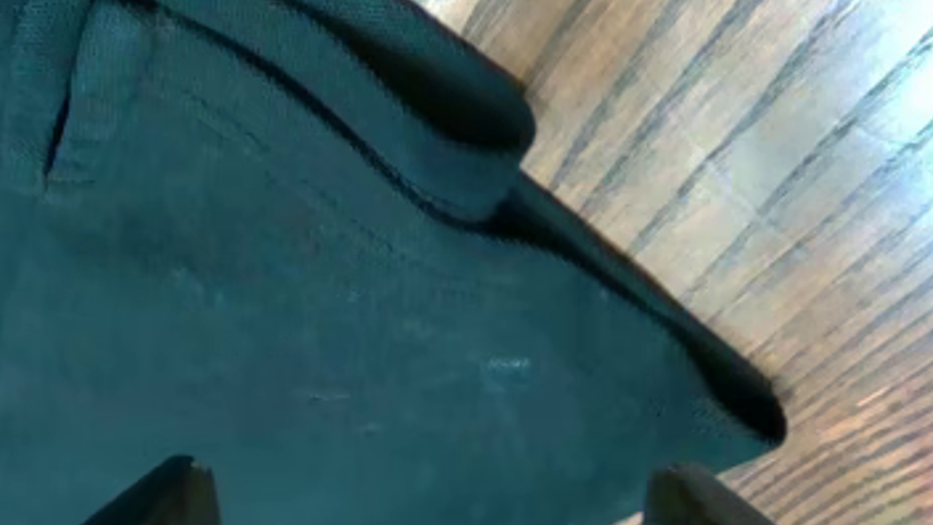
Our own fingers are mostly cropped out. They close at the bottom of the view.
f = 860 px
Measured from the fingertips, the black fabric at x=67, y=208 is 119 mm away.
